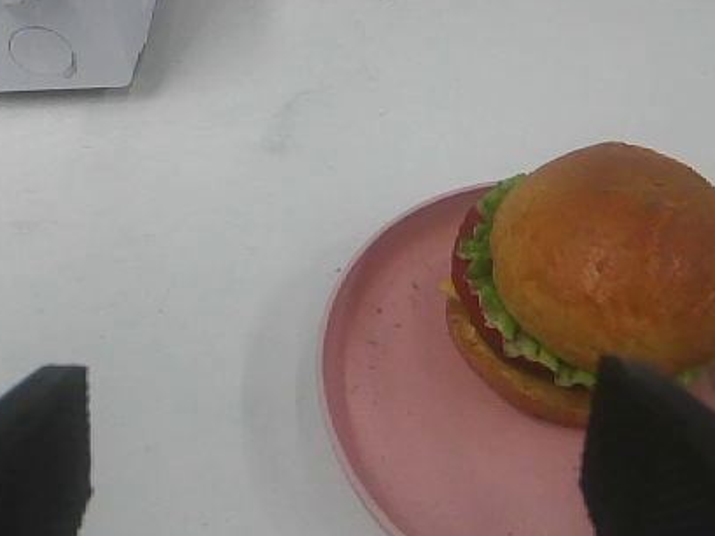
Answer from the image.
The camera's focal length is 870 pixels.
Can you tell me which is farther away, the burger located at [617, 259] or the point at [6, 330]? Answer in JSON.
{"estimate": "point at [6, 330]"}
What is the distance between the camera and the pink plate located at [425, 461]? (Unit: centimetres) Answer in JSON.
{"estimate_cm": 38.0}
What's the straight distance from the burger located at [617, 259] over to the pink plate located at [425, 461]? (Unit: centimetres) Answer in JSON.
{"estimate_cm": 12.1}
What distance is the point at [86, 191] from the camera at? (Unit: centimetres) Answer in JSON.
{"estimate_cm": 48.6}
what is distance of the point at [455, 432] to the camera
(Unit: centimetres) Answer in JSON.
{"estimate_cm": 38.8}
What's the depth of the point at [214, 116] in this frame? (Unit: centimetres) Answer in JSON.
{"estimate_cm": 51.9}
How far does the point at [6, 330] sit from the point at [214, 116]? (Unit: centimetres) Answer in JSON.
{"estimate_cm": 17.3}
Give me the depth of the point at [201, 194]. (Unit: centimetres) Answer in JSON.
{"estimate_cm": 48.3}
